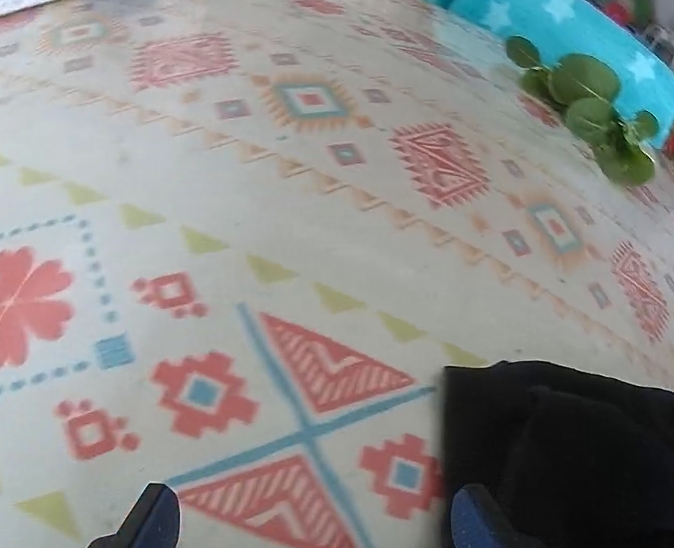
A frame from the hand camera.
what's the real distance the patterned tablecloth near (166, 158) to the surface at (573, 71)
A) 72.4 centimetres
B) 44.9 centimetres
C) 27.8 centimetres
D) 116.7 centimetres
B)
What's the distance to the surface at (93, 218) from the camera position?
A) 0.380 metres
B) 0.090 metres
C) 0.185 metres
C)
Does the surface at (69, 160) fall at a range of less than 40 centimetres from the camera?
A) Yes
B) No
A)
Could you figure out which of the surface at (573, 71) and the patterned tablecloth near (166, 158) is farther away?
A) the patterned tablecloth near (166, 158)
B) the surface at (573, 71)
B)
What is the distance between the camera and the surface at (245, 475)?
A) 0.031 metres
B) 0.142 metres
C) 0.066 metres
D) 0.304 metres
B)
